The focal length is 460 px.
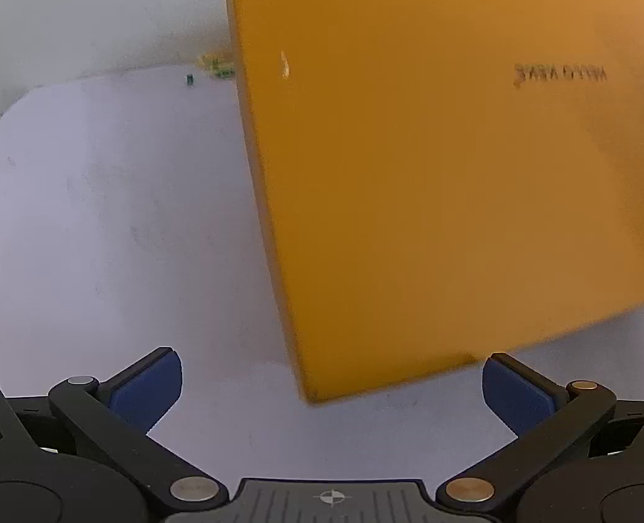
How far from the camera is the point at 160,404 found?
0.118 metres

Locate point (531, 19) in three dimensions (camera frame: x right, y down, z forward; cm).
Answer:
(11.3, -13.1, 20.7)

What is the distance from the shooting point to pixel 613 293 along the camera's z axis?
0.182 m

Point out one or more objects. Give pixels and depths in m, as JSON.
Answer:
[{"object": "closed orange box", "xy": [470, 152], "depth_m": 0.185}, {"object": "white table", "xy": [101, 239], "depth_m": 0.270}]

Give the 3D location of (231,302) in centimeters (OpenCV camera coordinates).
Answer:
(-5.1, 2.3, 25.5)

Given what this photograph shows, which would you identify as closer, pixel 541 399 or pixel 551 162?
pixel 541 399

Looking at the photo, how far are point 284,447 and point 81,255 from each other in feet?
0.556

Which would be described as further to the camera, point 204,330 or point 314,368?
point 204,330

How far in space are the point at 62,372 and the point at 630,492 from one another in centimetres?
26.6

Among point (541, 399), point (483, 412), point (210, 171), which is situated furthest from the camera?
point (210, 171)

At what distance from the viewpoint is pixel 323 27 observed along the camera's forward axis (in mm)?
194

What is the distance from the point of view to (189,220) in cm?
27.8

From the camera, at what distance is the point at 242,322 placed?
0.822 ft

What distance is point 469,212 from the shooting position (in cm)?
18.1

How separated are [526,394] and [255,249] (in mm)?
194

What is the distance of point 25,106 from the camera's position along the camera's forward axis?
32.2cm

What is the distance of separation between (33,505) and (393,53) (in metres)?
0.208

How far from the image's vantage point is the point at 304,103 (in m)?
0.185
